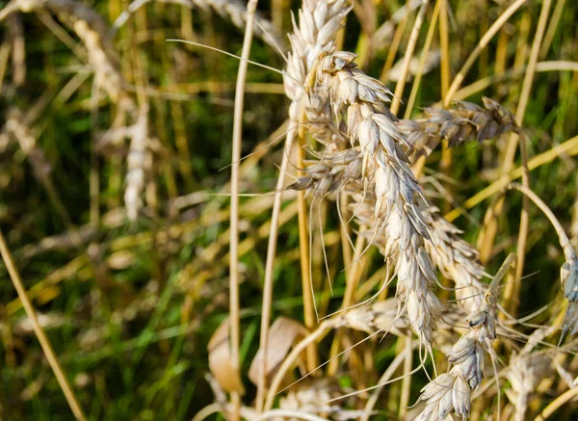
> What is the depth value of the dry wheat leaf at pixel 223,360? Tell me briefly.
About 328 millimetres from the camera.
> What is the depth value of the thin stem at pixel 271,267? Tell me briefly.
About 288 millimetres from the camera.
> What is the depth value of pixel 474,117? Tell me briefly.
About 269 millimetres from the camera.
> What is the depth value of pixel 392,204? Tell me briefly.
About 224 millimetres from the camera.
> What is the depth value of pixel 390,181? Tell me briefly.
About 223 millimetres from the camera.
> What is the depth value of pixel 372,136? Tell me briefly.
About 225 millimetres from the camera.
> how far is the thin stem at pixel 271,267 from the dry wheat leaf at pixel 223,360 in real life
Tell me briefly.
About 56 millimetres.
